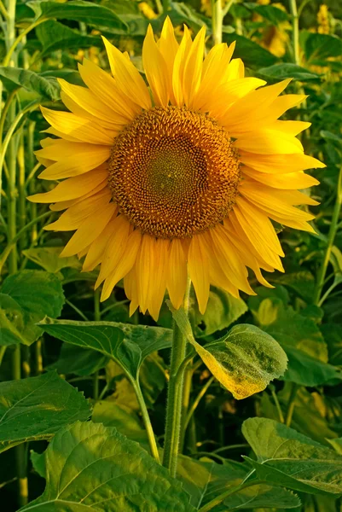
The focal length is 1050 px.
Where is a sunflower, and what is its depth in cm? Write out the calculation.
Location: (176, 171)
Endpoints: (60, 79), (281, 264)
Span in pixels = √((281 − 60)² + (264 − 79)²) = 288 px
True span ≈ 22.3 cm
Depth = focal length × true span / span in pixels = 1050 × 22.3 / 288 = 81.3 cm
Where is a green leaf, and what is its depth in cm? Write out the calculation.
Location: (104, 474)
Endpoints: (46, 462), (188, 495)
Span in pixels = √((188 − 46)² + (495 − 462)²) = 146 px
True span ≈ 9.2 cm
Depth = focal length × true span / span in pixels = 1050 × 9.2 / 146 = 66.2 cm
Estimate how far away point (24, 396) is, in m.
0.801
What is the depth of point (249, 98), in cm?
78.5
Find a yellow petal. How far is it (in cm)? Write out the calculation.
Location: (168, 52)
Endpoints: (166, 16), (172, 103)
Span in pixels = √((172 − 166)² + (103 − 16)²) = 87 px
True span ≈ 6.5 cm
Depth = focal length × true span / span in pixels = 1050 × 6.5 / 87 = 78.4 cm
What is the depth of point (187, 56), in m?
0.787
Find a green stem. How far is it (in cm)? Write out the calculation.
Location: (175, 395)
Endpoints: (171, 475), (188, 281)
Span in pixels = √((188 − 171)² + (475 − 281)²) = 195 px
True span ≈ 15.2 cm
Depth = focal length × true span / span in pixels = 1050 × 15.2 / 195 = 81.8 cm
